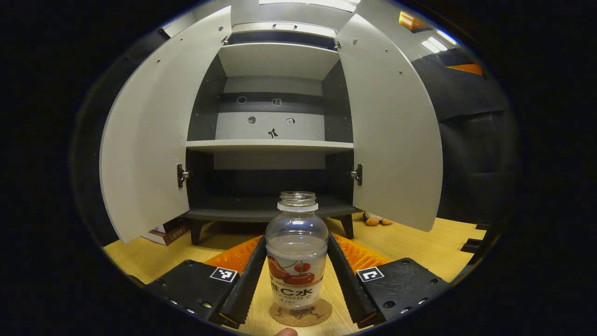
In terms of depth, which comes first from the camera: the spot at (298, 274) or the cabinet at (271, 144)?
the spot at (298, 274)
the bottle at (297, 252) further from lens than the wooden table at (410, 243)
no
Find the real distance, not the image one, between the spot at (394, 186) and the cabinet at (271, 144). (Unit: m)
0.290 m
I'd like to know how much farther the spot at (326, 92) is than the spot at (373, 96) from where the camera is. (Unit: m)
0.279 m
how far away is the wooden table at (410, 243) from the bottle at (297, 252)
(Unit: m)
0.459 m
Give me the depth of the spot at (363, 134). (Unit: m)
0.344 m
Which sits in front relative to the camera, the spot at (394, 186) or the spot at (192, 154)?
the spot at (394, 186)
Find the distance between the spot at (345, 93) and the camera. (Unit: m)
0.408 m
